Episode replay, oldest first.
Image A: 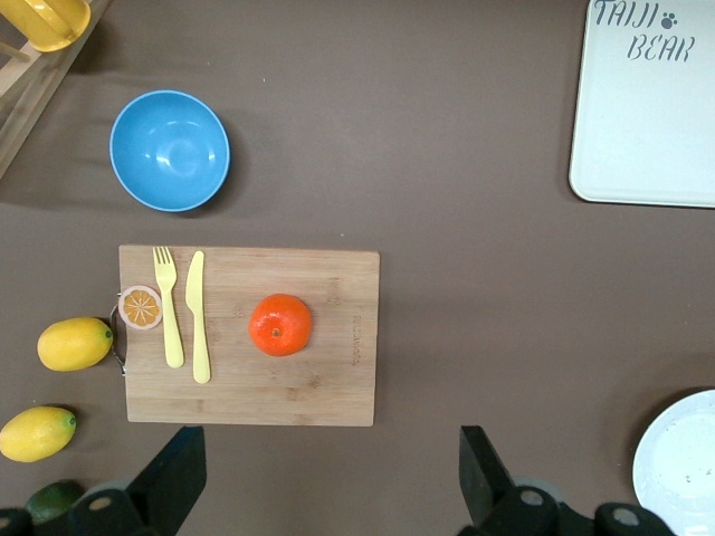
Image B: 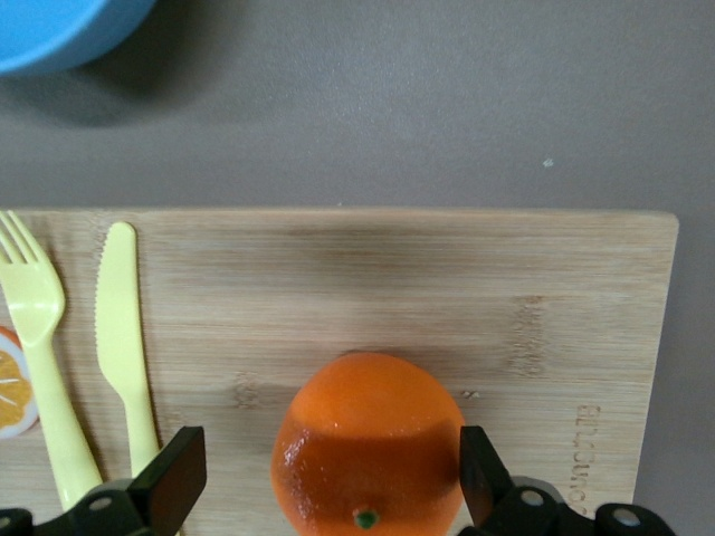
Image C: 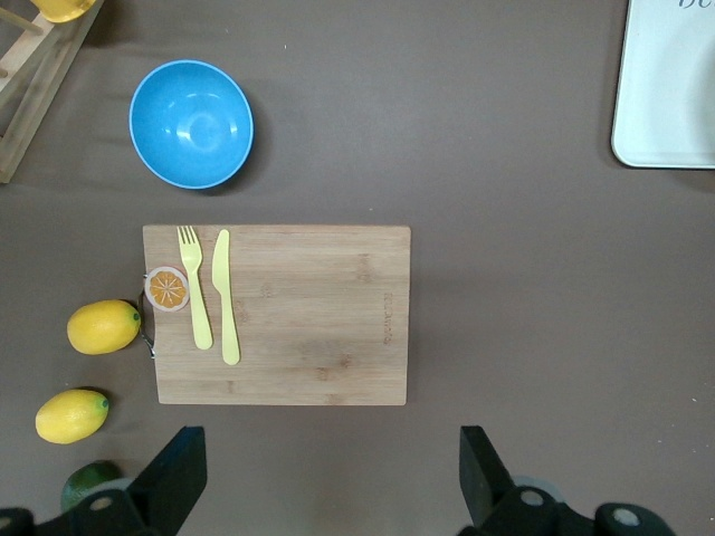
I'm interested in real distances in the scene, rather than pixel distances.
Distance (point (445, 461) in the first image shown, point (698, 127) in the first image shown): 555 millimeters.
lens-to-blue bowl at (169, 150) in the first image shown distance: 527 millimeters.
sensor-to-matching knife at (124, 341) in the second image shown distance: 191 millimeters.
